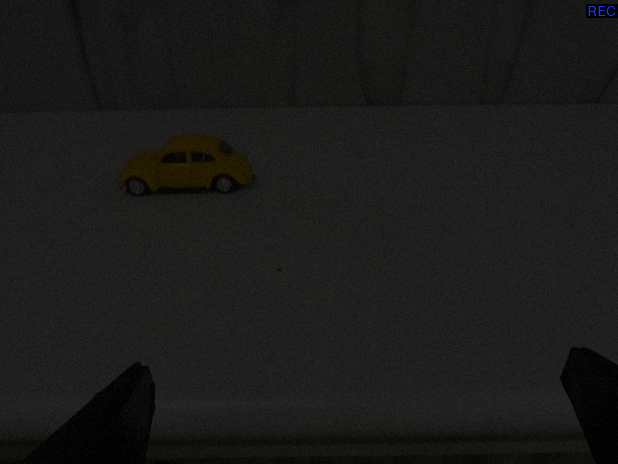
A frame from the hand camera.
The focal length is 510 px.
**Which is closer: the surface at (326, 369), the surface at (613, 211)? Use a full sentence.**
Of the surface at (326, 369) and the surface at (613, 211), the camera is closer to the surface at (326, 369).

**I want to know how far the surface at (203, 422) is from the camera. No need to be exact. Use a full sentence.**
Along the camera's viewing axis, the surface at (203, 422) is 29 cm out.

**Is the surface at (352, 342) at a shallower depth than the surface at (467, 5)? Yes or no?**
yes

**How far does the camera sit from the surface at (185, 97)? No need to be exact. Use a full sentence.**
The range from the camera to the surface at (185, 97) is 66 cm.

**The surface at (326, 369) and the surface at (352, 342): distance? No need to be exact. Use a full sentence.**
Measured point to point, the surface at (326, 369) and the surface at (352, 342) are 3 cm apart.

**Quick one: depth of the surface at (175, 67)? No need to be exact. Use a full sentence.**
From where the picture was taken, the surface at (175, 67) is about 64 cm away.

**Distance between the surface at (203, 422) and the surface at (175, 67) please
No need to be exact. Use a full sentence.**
Measured point to point, the surface at (203, 422) and the surface at (175, 67) are 49 cm apart.

